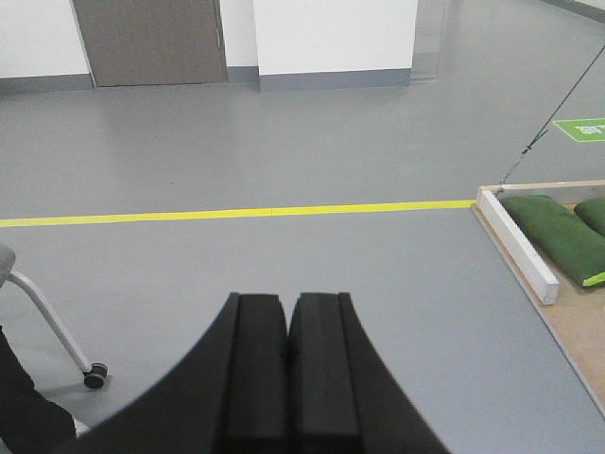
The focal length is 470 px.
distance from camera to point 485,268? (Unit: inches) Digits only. 57
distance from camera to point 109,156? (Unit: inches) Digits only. 90
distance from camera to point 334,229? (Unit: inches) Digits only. 66
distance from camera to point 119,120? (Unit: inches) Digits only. 106
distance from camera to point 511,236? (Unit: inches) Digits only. 57
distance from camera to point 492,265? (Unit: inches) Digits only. 58
